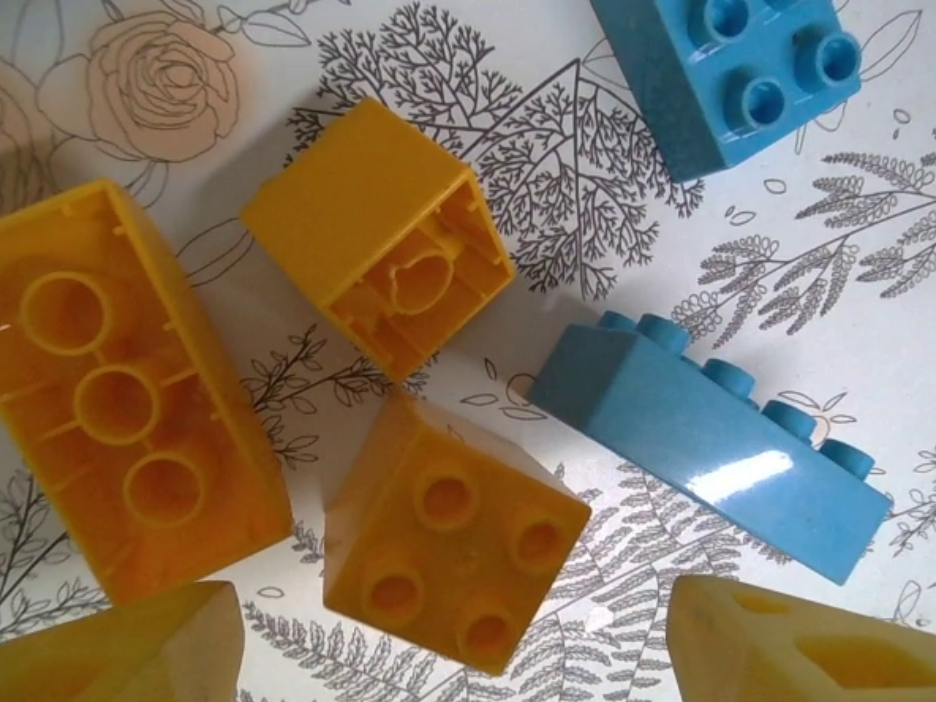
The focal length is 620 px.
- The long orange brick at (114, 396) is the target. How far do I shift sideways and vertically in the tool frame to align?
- 2.2 inches left, then 1.0 inches up
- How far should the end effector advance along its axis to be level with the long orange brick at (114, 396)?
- 0.8 inches
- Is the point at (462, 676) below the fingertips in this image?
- Yes
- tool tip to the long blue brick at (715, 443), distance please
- 2.1 inches
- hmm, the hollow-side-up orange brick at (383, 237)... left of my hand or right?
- Left
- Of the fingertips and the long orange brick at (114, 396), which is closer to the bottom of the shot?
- The fingertips
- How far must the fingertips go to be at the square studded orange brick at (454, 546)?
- 0.4 inches
